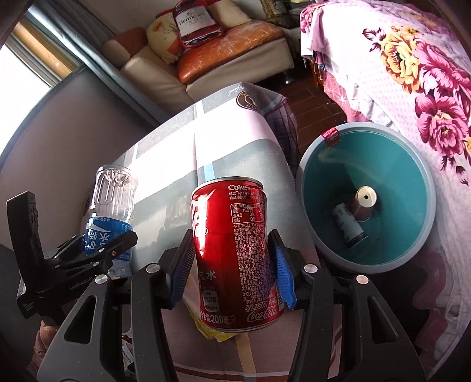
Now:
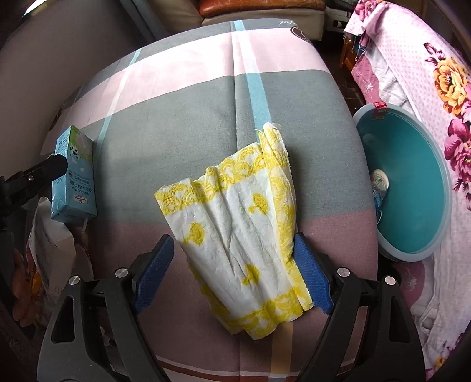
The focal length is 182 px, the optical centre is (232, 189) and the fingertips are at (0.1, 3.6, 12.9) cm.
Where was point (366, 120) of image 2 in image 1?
[321, 152]
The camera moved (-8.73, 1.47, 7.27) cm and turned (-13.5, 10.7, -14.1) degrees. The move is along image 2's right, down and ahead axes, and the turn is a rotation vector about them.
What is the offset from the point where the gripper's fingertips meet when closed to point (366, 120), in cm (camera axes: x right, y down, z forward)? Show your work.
Match in image 1: (321, 152)
Lens distortion: too large to triangulate
Estimated depth ≈ 19.9 cm
Right of the camera ≈ 19.7 cm
Down from the camera ≈ -10.2 cm
From the fingertips = (right, down, depth) - fingertips = (19.7, -10.2, 19.9) - (0.1, 3.6, 12.9) = (19.6, -13.8, 7.0) cm
Between the fingers? no
